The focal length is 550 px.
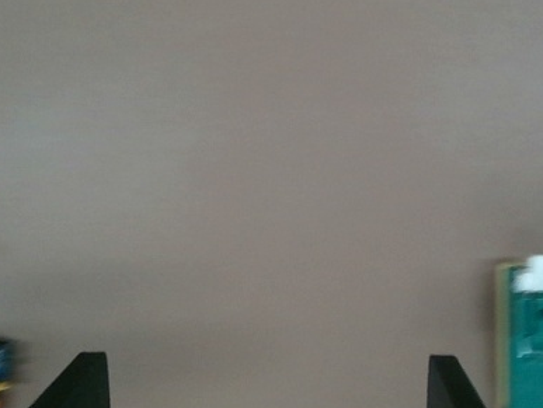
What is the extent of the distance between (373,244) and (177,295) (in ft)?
0.583

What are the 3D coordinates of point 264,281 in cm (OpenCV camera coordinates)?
(-0.5, 6.6, 47.5)

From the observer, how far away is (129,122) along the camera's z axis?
485mm

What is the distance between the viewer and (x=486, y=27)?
0.435m

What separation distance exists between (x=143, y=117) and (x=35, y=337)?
0.224 m

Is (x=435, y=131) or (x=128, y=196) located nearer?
(x=435, y=131)

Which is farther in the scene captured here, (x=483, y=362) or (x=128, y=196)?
(x=128, y=196)

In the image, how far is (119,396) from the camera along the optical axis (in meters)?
0.501

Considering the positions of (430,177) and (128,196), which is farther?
(128,196)

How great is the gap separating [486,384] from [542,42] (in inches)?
11.38

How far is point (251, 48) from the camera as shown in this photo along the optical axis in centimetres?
46.4

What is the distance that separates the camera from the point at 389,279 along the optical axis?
45.9cm

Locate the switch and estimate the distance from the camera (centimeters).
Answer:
(536,337), 40.8 centimeters

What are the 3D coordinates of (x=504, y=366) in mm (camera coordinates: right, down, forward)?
(189, 132, 435)

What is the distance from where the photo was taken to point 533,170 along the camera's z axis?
0.436 meters

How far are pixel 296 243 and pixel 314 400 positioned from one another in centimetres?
13.7

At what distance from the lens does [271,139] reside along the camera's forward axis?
0.467 meters

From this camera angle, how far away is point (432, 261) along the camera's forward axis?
45.3 centimetres
